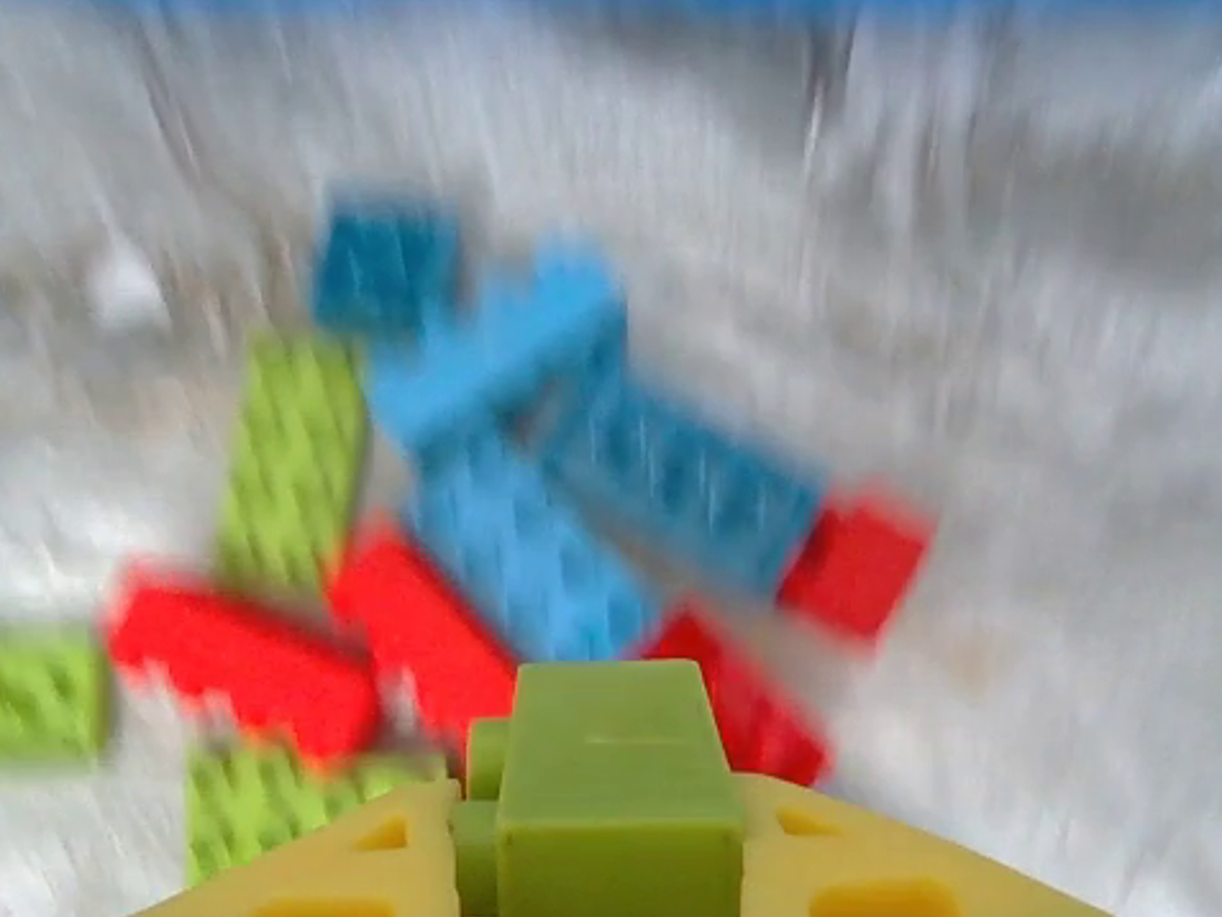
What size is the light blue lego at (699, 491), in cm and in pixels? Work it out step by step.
Actual size ≈ 6.3 cm
Endpoints: (563, 410), (798, 551)
Apparent size = sqrt((798 - 563)^2 + (551 - 410)^2) = 274 px
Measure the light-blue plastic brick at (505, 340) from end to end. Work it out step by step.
Actual size ≈ 6.2 cm
Endpoints: (373, 409), (614, 284)
Apparent size = sqrt((614 - 373)^2 + (409 - 284)^2) = 271 px
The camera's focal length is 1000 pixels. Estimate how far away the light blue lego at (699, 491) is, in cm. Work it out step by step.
Distance = focal length * actual size / apparent size = 1000 * 6.3 / 274 = 23.0 cm
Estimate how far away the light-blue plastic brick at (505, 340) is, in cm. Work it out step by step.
Distance = focal length * actual size / apparent size = 1000 * 6.2 / 271 = 22.9 cm
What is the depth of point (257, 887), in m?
0.070
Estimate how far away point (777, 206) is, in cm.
26.6
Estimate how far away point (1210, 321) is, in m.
0.255
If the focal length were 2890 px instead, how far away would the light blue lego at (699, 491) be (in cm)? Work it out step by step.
Distance = focal length * actual size / apparent size = 2890 * 6.3 / 274 = 66.4 cm
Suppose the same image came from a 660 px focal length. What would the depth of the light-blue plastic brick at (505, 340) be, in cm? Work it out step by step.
Distance = focal length * actual size / apparent size = 660 * 6.2 / 271 = 15.1 cm
